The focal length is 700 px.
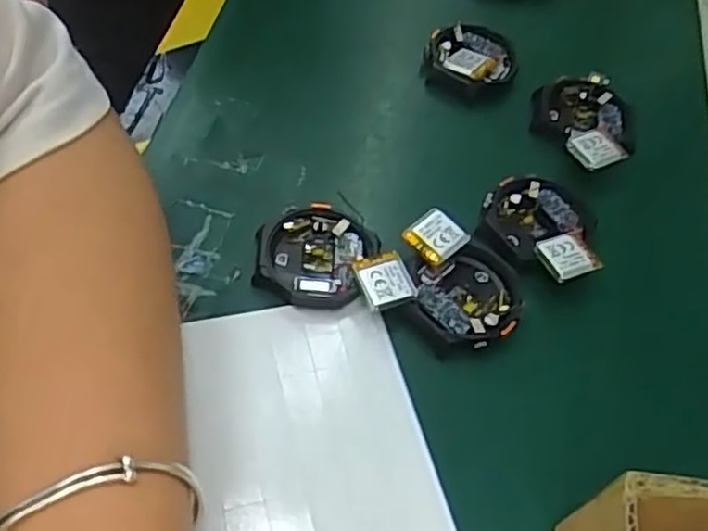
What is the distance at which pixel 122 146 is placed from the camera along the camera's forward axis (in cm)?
25.2

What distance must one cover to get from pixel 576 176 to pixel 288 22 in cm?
19.3

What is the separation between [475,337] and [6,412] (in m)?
0.176

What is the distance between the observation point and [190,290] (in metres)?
0.292

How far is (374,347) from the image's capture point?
0.288 metres

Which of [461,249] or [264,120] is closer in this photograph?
[461,249]

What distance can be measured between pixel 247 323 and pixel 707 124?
0.955ft

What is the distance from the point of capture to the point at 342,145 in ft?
1.137

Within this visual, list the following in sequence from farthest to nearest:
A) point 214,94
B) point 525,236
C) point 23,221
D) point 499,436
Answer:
1. point 214,94
2. point 525,236
3. point 499,436
4. point 23,221

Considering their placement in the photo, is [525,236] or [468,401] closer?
[468,401]

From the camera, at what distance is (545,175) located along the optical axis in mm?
340

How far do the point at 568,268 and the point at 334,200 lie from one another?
10.7cm

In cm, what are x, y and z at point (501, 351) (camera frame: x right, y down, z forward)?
(6.3, 3.6, 29.9)

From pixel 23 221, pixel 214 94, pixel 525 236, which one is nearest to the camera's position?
pixel 23 221

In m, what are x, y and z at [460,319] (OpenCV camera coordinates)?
(0.044, 0.022, 0.295)

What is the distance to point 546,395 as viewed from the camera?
299 mm

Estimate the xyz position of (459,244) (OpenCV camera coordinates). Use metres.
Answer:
(0.046, -0.009, 0.306)

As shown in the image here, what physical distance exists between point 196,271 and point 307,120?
0.350 ft

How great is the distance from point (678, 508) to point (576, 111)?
226mm

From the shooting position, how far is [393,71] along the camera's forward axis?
38.7 cm

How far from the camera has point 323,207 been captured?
0.313 metres

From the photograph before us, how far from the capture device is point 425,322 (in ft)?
0.957

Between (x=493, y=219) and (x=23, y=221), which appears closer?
(x=23, y=221)
